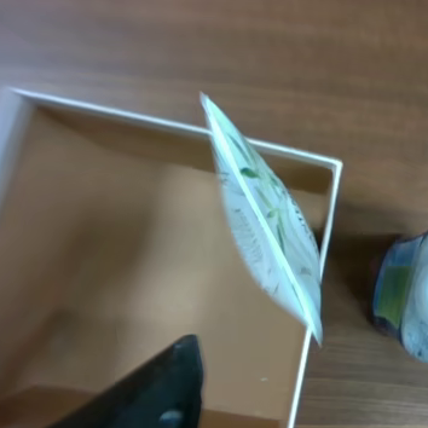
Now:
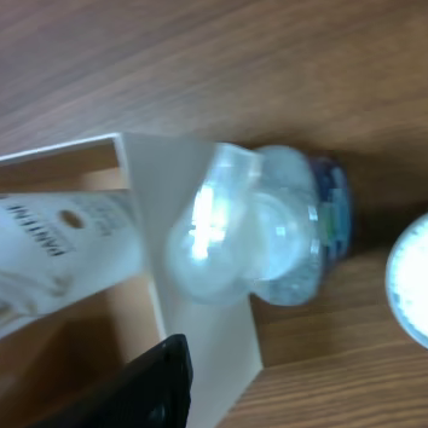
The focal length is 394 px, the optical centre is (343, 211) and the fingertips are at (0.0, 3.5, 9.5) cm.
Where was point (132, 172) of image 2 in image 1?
[335, 202]
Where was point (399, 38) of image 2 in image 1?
out of view
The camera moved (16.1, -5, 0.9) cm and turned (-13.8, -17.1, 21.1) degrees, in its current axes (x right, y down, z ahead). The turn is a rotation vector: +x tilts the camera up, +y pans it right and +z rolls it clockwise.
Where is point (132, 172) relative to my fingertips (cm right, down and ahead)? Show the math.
Match in image 1: (335, 202)
Lens distortion: small
Corrected for the turn = (335, 202) rotated by (13.8, 17.1, -21.1) degrees = (434, 85)
Disparity in x = 434 - 132 = 302 px
Pixels from centre = 434 - 343 = 91 px
Depth = (focal length × move right - pixels from centre × move ahead) / disparity = (394 × 16.1 - 91 × 0.9) / 302 = (6343.4 - 81.9) / 302 = 6261.5 / 302 = 20.7 cm
Right of the camera = (x - centre x) × depth / focal length = (132 - 343) × 20.7 / 394 = -11.1 cm
Down from the camera = (y - centre y) × depth / focal length = (172 - 211) × 20.7 / 394 = -2.0 cm
From the fingertips = (right, down, depth) - fingertips = (-11.1, -2.0, 20.7) - (0.0, 3.5, 9.5) = (-11.1, -5.5, 11.2) cm
Between the fingers? no
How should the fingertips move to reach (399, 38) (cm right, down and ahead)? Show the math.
Match in image 1: out of view, so can't triangulate
Depth ≈ 26.9 cm
Right of the camera = (x - centre x) × depth / focal length = (399 - 343) × 26.9 / 394 = 3.8 cm
Down from the camera = (y - centre y) × depth / focal length = (38 - 211) × 26.9 / 394 = -11.8 cm
From the fingertips = (right, down, depth) - fingertips = (3.8, -11.8, 26.9) - (0.0, 3.5, 9.5) = (3.8, -15.3, 17.4) cm
Between the fingers? no
